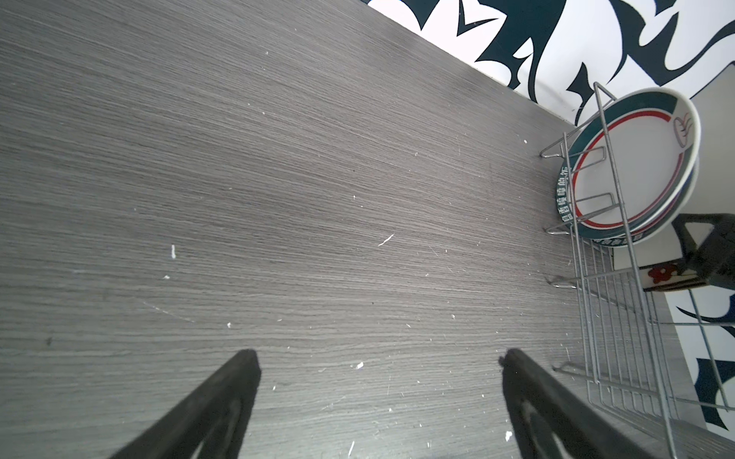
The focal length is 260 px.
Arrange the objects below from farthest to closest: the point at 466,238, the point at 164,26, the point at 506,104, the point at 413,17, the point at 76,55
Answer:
1. the point at 506,104
2. the point at 413,17
3. the point at 466,238
4. the point at 164,26
5. the point at 76,55

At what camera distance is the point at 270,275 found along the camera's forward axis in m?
0.222

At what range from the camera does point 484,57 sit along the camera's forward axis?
0.490m

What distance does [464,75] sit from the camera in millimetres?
444

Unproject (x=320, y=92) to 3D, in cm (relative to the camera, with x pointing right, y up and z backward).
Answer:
(-6.6, 13.9, -30.0)

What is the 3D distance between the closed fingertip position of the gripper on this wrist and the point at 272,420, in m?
0.157

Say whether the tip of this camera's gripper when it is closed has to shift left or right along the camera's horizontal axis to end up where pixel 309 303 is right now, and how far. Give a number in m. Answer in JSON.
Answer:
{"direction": "left", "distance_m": 0.060}

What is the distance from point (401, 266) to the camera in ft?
0.928

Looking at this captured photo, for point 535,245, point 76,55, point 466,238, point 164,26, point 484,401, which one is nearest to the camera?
point 76,55

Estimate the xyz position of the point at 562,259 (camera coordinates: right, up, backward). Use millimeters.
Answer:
(301, -61, -418)

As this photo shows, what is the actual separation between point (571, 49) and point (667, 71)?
218mm

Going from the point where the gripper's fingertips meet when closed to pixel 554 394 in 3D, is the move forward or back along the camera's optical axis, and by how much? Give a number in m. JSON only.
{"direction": "back", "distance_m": 0.024}

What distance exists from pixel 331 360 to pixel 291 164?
178 millimetres

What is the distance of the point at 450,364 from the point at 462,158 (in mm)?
255

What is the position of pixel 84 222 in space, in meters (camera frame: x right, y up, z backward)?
(-0.201, -0.002, -0.176)

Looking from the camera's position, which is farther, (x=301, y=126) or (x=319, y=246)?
(x=301, y=126)

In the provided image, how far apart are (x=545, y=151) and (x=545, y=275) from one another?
0.226 metres

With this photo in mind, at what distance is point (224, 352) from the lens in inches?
7.59

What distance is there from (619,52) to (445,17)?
1.113 feet

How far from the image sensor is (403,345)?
0.258 metres

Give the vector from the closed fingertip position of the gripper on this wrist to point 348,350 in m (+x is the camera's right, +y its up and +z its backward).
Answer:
(-0.025, -0.061, -0.139)

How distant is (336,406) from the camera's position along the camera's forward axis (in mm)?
216

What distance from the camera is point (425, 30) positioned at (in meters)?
0.449

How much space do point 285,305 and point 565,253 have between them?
0.440 m

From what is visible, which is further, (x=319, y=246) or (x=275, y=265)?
(x=319, y=246)

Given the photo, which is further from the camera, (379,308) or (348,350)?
(379,308)

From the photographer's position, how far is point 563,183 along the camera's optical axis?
455mm
